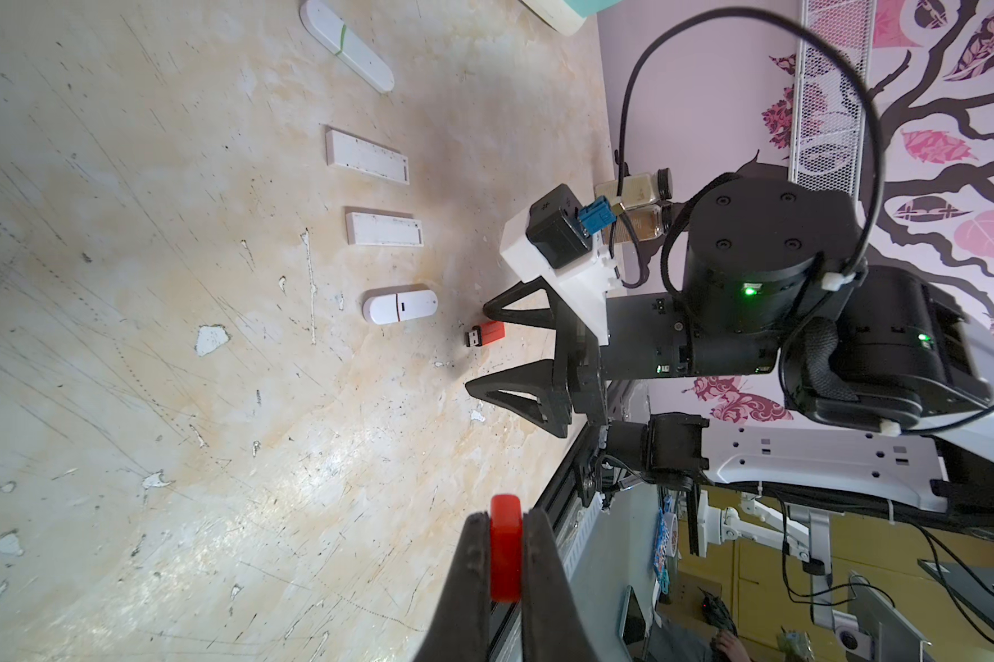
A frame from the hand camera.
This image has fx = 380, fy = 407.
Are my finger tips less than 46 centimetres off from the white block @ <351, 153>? yes
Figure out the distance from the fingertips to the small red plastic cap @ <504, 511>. 11 millimetres
